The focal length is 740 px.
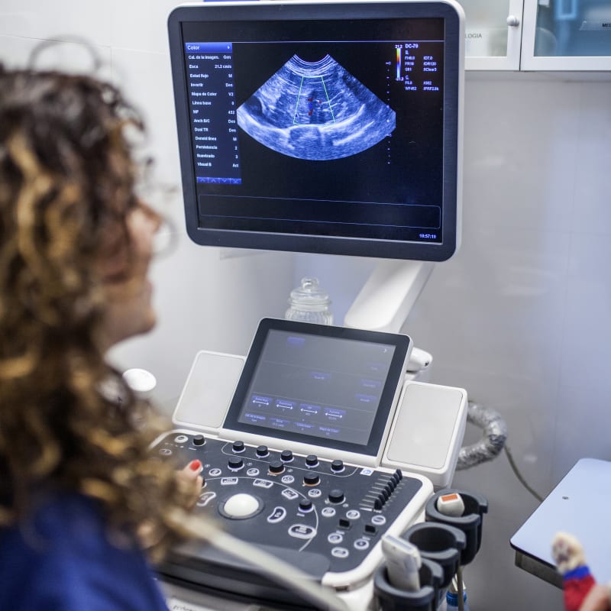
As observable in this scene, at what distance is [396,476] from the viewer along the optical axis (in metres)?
1.11

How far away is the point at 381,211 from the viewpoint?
1.25 m

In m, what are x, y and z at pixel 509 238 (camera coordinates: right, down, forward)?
(0.47, -0.15, 1.69)

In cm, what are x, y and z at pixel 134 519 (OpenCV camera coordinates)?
(-15, 19, 65)

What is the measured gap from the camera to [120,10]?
136 centimetres

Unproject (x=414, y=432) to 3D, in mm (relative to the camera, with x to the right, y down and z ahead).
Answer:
(174, 204, 1187)

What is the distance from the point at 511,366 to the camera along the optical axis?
5.76 feet

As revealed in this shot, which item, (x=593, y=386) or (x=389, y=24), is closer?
(x=389, y=24)

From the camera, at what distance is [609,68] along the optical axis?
130 centimetres

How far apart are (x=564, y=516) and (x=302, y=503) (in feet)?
1.70

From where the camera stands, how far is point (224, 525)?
102 cm

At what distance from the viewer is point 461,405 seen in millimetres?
1187

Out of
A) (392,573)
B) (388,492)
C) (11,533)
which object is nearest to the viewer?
(11,533)

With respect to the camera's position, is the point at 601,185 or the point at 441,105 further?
the point at 601,185

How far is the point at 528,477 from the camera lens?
1.78 metres

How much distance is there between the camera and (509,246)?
66.9 inches

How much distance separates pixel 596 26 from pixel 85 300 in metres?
1.14

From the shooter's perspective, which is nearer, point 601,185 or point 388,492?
point 388,492

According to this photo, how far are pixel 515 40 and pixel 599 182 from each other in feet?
1.31

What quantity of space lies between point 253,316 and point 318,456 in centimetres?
70

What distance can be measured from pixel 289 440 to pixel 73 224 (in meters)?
0.72

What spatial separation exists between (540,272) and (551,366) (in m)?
0.22

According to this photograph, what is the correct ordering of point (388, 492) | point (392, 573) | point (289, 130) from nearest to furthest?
point (392, 573), point (388, 492), point (289, 130)
